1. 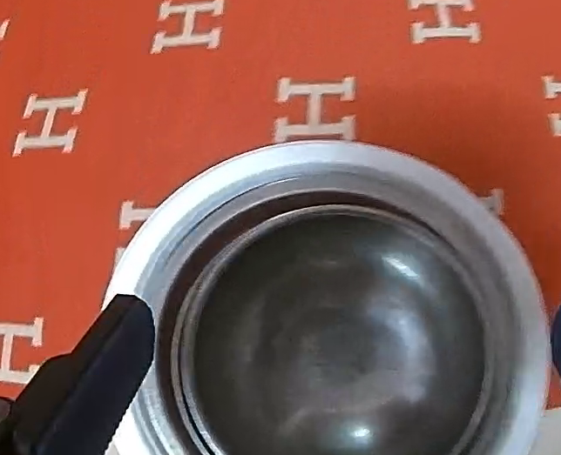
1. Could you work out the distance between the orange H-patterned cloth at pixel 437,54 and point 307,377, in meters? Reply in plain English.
About 0.233 metres.
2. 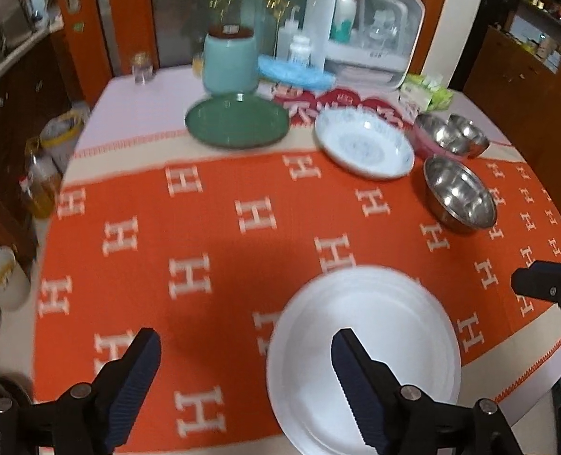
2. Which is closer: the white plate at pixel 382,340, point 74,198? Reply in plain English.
It's the white plate at pixel 382,340.
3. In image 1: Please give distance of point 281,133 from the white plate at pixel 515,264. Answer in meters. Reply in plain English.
~0.152 metres
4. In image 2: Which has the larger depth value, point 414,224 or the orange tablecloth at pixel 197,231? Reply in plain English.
I think point 414,224.
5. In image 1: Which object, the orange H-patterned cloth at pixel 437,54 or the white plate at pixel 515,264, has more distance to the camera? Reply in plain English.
That would be the orange H-patterned cloth.
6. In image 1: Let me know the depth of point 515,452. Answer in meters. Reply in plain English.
Depth: 0.233 metres.
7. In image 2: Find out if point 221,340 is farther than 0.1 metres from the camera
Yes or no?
yes
